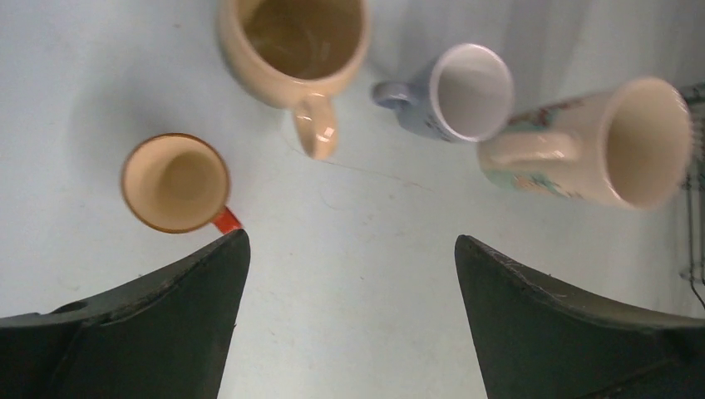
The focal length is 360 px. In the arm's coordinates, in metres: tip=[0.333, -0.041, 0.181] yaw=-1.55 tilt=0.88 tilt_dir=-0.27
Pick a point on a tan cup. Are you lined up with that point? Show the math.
Tan cup: pixel (175, 170)
Where the gripper would land, going straight down: (288, 213)
Error right in the image ≈ -0.085 m
Error up in the image ≈ 0.036 m
Image right, in the arm's axes = (cos(yaw), sin(yaw)) = (cos(-1.55), sin(-1.55)) = (0.021, -1.000)
Image up, in the arm's axes = (-sin(yaw), cos(yaw)) = (1.000, 0.021)
Move = error right × image right + error up × image up = -0.085 × (0.021, -1.000) + 0.036 × (1.000, 0.021) = (0.034, 0.086) m
New position = tip + move = (0.333, -0.041) + (0.034, 0.086) = (0.367, 0.045) m
Distance to move = √(0.034² + 0.086²) = 0.092 m
Lined up (within 0.02 m)? 0.092 ≥ 0.02, so no
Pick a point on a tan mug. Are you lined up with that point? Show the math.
Tan mug: pixel (598, 149)
Where the gripper would land, going straight down: (288, 213)
Error right in the image ≈ 0.183 m
Error up in the image ≈ 0.046 m
Image right, in the arm's axes = (cos(yaw), sin(yaw)) = (cos(-1.55), sin(-1.55)) = (0.021, -1.000)
Image up, in the arm's axes = (-sin(yaw), cos(yaw)) = (1.000, 0.021)
Move = error right × image right + error up × image up = 0.183 × (0.021, -1.000) + 0.046 × (1.000, 0.021) = (0.050, -0.182) m
New position = tip + move = (0.333, -0.041) + (0.050, -0.182) = (0.383, -0.223) m
Distance to move = √(0.050² + (-0.182)²) = 0.189 m
Lined up (within 0.02 m)? 0.189 ≥ 0.02, so no
